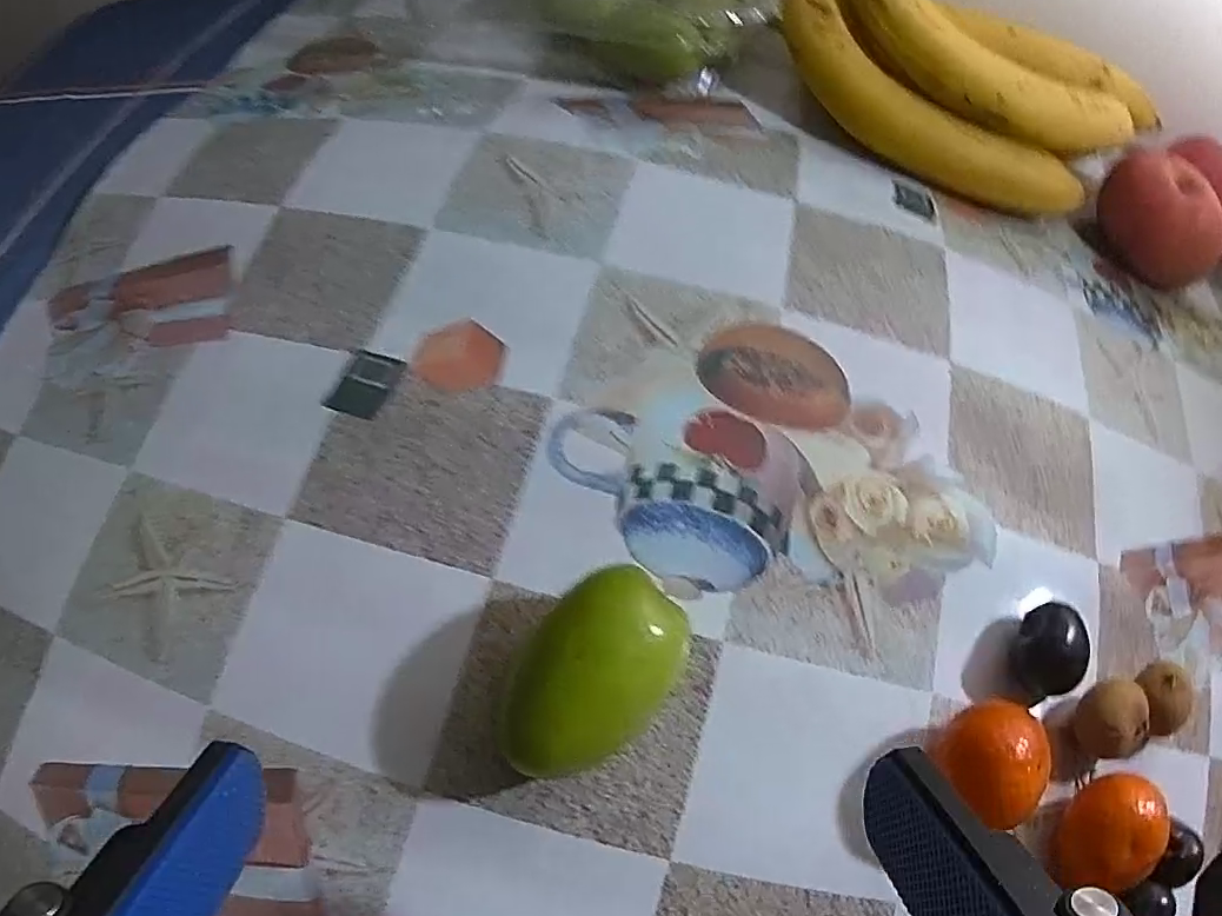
Guess the length of the green fruit @ 589,682.
1) 54 millimetres 2) 101 millimetres 3) 190 millimetres
1)
distance from camera to the orange @ 994,750?
1) 153 millimetres 2) 296 millimetres
1)
Edge to edge, how wide is the green fruit @ 589,682?
1) 48 millimetres 2) 34 millimetres
2)
Using depth, how far is the green fruit @ 589,682 from the orange @ 994,750?
1) 105 millimetres 2) 178 millimetres 3) 302 millimetres
1)
